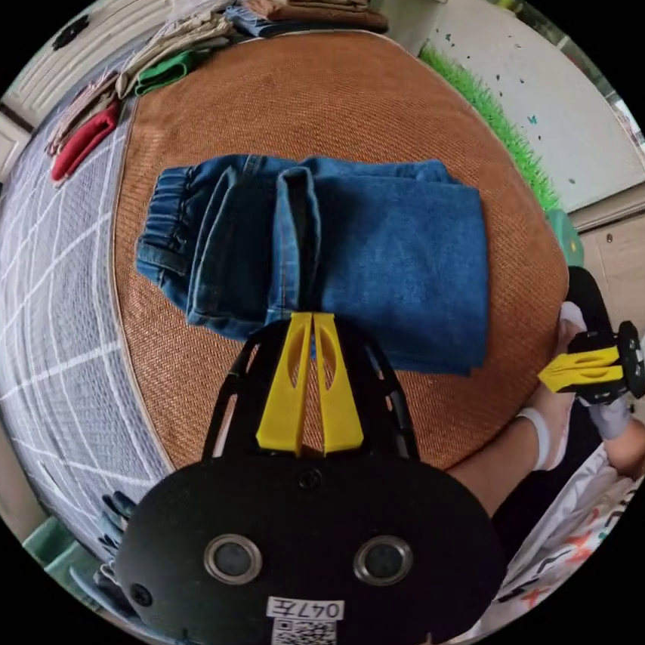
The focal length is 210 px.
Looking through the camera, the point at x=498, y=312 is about 0.236m away.
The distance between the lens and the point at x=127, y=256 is 0.215m.
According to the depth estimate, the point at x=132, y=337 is 0.215m from the camera.
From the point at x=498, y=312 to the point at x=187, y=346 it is 0.410m.
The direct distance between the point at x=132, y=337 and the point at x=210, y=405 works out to 0.145m.
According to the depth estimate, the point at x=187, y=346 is 0.223m from the camera.
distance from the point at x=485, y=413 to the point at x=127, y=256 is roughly 0.560m
